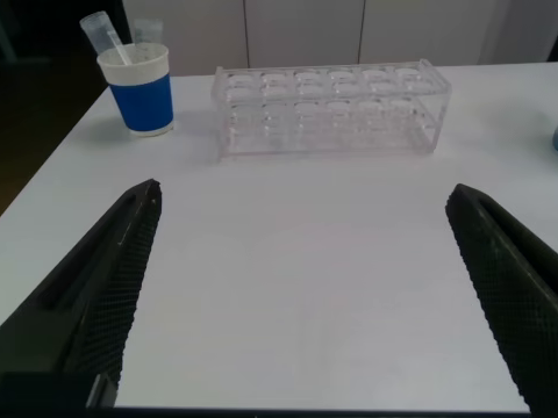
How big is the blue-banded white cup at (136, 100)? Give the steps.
Physical size ≈ 10.4 cm
Opposite edges: (132, 44), (139, 134)
Size in pixels = √((139 - 132)² + (134 - 44)²) = 90 px
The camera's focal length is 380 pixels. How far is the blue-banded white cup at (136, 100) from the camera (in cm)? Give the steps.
Depth = focal length × physical size / size in pixels = 380 × 10.4 / 90 = 43.9 cm
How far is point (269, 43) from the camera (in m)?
1.34
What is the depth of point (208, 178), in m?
0.39
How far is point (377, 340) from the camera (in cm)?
24.7
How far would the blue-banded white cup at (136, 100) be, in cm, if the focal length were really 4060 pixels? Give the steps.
Depth = focal length × physical size / size in pixels = 4060 × 10.4 / 90 = 469.2 cm
